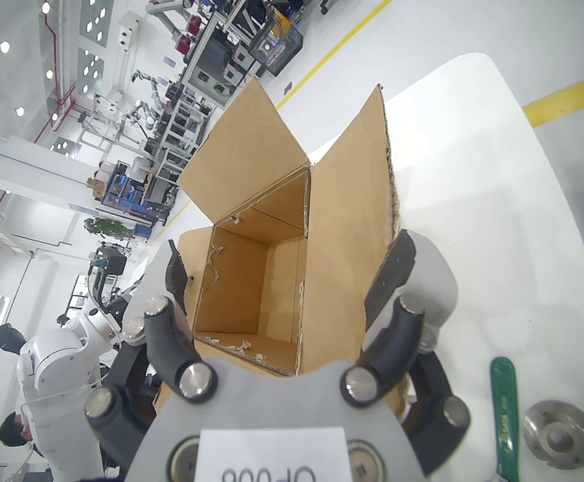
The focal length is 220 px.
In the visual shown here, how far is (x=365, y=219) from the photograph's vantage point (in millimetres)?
169

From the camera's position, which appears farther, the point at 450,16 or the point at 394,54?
the point at 394,54

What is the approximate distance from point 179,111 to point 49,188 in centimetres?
315.5

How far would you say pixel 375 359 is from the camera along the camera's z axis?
6.4 centimetres

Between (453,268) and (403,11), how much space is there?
188.9 cm

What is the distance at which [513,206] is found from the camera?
22.5 centimetres

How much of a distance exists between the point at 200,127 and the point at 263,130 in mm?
5064

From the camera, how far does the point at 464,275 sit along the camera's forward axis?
0.801ft

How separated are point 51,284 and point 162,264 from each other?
7514mm

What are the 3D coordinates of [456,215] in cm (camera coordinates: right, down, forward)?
(21.8, -1.8, 26.8)

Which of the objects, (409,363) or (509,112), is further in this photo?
(509,112)

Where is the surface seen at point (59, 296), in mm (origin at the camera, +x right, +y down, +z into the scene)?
(-5475, 1624, 4976)

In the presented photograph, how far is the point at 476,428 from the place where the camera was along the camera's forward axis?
192mm

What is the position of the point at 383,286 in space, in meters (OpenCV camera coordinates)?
(0.042, 0.024, 0.092)

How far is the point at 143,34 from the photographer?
4143 mm

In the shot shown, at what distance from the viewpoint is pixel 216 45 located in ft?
8.895

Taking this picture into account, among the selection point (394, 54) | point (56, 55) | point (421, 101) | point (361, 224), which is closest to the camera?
point (361, 224)

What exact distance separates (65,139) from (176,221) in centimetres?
404.3

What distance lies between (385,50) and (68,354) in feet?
6.374

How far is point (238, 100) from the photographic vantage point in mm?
271

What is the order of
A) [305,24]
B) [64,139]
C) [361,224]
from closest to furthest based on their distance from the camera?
[361,224] < [305,24] < [64,139]

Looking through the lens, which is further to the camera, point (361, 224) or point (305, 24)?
point (305, 24)

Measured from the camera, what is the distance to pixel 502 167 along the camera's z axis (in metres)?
0.242
